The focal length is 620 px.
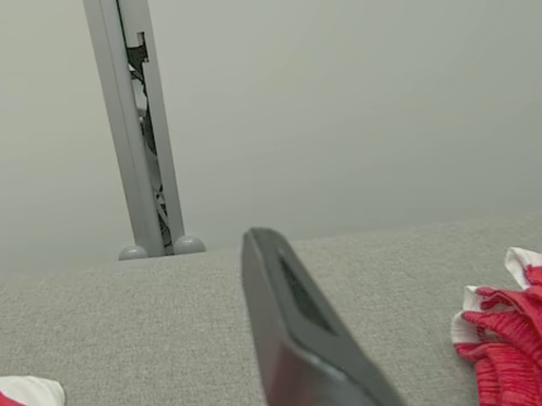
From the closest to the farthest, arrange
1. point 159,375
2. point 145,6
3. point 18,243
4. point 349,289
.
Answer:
point 159,375
point 349,289
point 145,6
point 18,243

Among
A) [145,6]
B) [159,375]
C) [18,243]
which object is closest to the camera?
[159,375]

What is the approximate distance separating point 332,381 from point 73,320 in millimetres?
342

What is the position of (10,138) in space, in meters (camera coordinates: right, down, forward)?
(-0.305, -0.079, 0.694)

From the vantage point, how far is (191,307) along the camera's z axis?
15.72 inches

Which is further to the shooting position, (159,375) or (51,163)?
(51,163)

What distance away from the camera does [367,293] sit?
1.328 ft

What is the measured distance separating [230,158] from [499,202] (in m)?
0.317

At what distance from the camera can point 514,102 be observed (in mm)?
769

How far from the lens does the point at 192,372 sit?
0.332 m

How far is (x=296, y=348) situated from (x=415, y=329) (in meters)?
0.294

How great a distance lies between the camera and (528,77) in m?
0.759

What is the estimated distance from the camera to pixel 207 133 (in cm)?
73.9

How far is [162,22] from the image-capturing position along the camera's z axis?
0.683 metres

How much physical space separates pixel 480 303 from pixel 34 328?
25.5 cm

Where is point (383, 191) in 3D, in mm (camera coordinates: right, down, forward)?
(126, -15, 793)

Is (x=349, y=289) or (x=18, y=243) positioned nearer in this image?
(x=349, y=289)

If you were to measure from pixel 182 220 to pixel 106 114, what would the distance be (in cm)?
16.6

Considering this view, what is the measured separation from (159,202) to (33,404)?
0.498 metres

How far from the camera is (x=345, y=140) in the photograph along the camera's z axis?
763mm

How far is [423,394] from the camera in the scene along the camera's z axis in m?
0.314

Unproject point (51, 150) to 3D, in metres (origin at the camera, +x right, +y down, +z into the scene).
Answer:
(-0.259, -0.064, 0.708)
